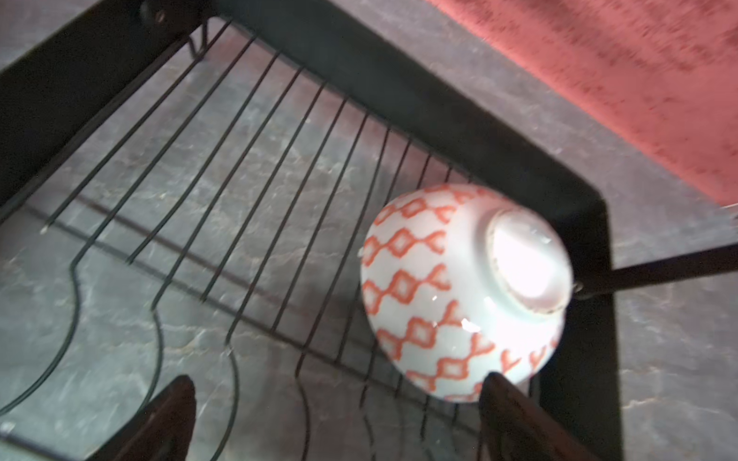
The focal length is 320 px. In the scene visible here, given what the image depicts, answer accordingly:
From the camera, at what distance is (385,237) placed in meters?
0.17

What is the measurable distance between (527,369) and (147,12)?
236 mm

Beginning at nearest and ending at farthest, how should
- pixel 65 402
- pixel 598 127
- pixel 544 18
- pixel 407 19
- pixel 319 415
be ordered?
pixel 65 402 < pixel 319 415 < pixel 407 19 < pixel 544 18 < pixel 598 127

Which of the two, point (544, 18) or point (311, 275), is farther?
point (544, 18)

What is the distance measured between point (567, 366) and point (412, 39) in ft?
0.91

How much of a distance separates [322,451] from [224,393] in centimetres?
5.7

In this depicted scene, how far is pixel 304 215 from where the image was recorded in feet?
0.65

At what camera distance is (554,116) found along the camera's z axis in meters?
0.36

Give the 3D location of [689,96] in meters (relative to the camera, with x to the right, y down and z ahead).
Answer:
(0.348, -0.139, 0.384)

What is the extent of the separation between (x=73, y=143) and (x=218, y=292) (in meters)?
0.09

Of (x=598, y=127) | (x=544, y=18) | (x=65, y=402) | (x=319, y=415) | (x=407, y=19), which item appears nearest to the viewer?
(x=65, y=402)

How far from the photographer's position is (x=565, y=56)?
0.38 meters

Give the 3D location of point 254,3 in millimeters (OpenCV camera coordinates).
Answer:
(-68, -125, 174)

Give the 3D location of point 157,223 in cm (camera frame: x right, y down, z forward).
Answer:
(-11.5, -0.4, 16.0)

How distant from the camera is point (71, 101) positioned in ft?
0.38

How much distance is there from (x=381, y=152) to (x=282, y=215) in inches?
3.51

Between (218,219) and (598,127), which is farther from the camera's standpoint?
(598,127)

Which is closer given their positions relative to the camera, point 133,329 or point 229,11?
point 133,329

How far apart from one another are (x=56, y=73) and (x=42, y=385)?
0.400ft

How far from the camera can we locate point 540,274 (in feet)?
0.51

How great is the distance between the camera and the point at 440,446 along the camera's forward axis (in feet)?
0.64

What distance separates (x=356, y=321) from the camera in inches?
7.62

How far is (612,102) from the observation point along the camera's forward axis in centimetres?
41.0
